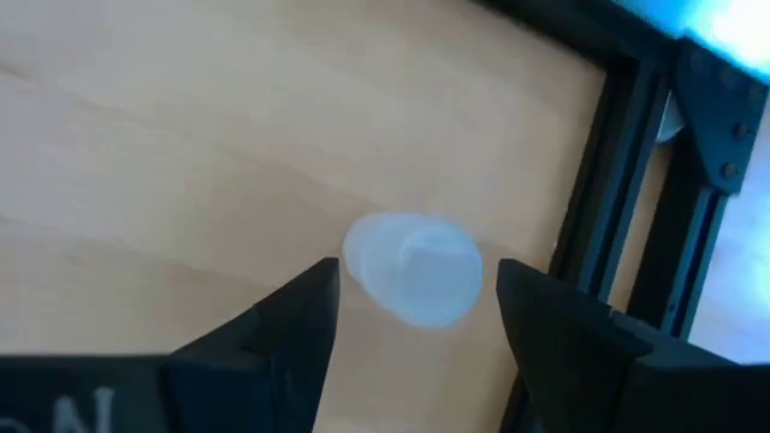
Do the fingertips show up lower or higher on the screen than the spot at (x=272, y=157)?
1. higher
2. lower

2. lower

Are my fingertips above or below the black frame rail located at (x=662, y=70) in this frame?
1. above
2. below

2. below

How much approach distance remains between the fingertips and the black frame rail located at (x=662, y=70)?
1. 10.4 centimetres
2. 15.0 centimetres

1. 10.4 centimetres

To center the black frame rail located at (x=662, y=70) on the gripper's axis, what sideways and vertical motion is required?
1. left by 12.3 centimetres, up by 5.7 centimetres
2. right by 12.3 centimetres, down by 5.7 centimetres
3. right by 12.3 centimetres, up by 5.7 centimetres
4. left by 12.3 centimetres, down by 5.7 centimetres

3. right by 12.3 centimetres, up by 5.7 centimetres

